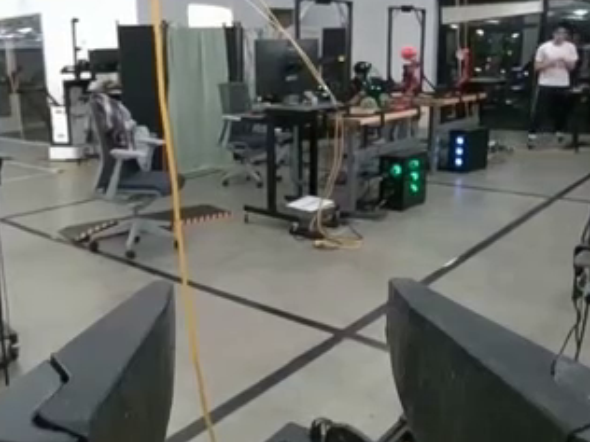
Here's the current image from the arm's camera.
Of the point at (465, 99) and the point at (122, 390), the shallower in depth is the point at (122, 390).
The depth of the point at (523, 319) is 3.5 meters.
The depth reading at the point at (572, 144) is 7.3 meters.
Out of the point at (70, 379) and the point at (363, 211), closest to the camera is the point at (70, 379).
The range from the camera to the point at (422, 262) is 4.3 meters.
